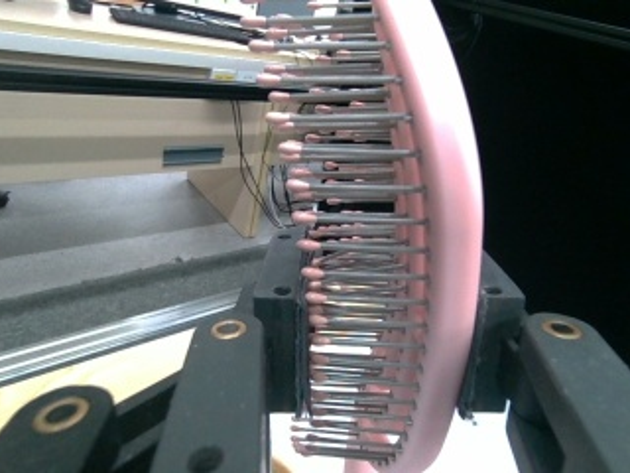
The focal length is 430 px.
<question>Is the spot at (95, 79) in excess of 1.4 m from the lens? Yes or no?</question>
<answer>No.</answer>
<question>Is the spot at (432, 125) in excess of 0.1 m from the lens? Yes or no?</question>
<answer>No.</answer>
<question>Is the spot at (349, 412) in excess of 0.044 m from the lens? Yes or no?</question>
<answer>Yes.</answer>
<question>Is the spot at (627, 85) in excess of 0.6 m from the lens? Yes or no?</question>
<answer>Yes.</answer>
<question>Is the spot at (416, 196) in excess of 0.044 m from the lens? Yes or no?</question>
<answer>Yes.</answer>
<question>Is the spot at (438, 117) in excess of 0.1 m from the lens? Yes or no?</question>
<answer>No.</answer>
